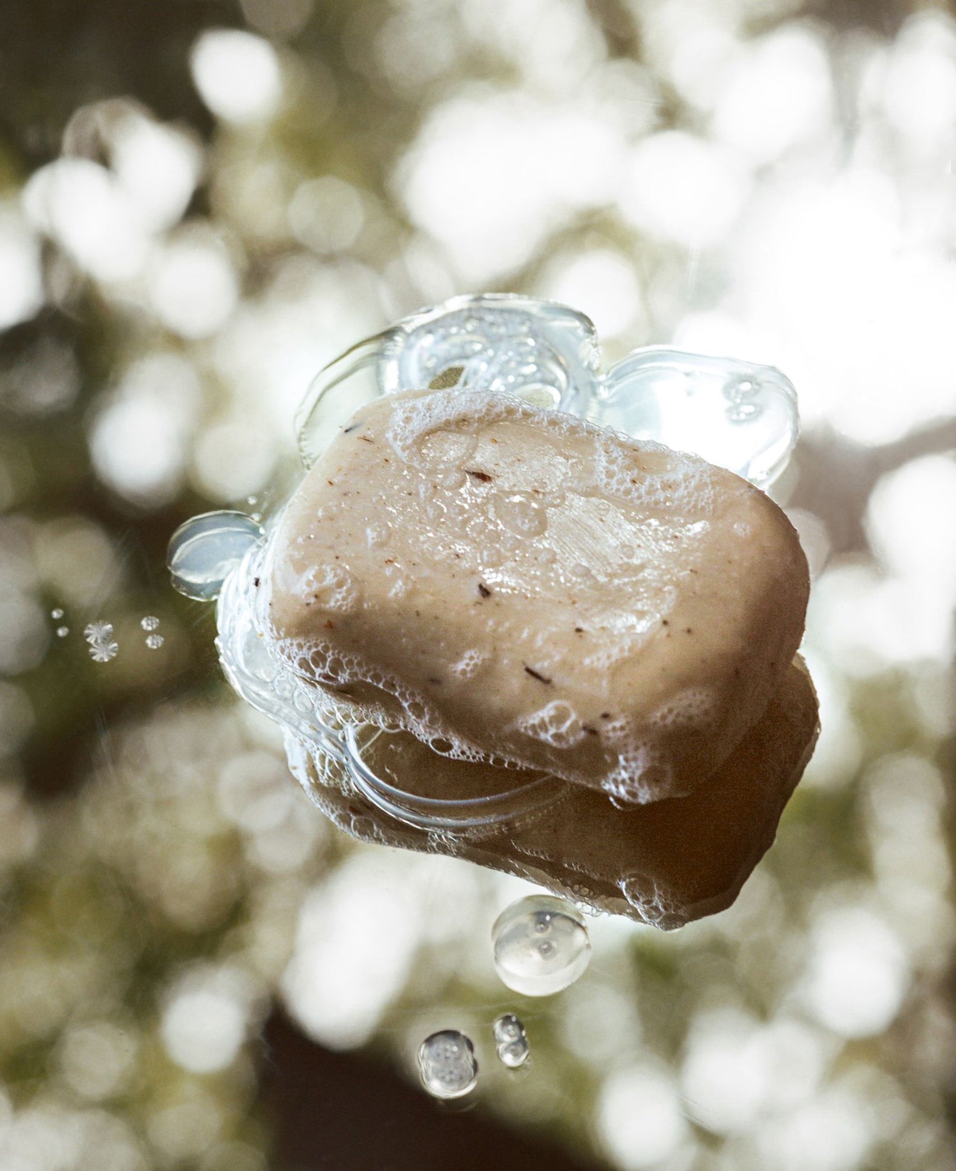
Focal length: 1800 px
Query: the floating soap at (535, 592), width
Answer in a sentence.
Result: The breadth of the floating soap at (535, 592) is about 0.054 m.
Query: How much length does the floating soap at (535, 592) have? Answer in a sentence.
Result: The estimated length of the floating soap at (535, 592) is 0.080 m.
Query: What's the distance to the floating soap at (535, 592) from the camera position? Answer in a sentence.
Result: The floating soap at (535, 592) appears at a camera distance of 0.271 m.
